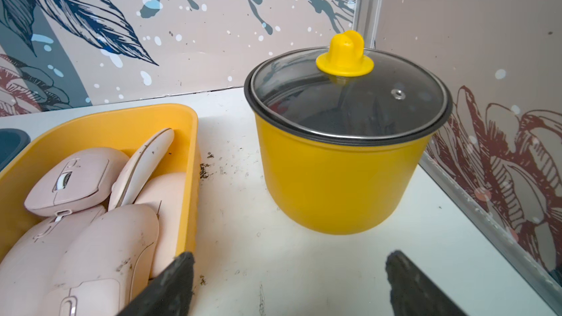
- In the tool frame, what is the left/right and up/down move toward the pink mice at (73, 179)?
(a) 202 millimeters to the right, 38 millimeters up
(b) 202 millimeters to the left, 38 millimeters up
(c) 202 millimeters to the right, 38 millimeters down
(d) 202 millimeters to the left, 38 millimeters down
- d
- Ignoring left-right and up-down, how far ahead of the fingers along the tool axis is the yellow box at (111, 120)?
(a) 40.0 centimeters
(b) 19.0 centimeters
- b
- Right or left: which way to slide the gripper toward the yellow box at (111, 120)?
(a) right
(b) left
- b
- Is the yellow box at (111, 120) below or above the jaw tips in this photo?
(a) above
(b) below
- a
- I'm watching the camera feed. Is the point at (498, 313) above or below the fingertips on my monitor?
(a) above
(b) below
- b
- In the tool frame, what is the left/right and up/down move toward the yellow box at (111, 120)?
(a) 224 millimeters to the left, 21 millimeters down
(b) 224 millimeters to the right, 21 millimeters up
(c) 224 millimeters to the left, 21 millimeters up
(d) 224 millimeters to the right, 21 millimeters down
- a
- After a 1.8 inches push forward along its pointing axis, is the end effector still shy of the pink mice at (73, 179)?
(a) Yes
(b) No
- a
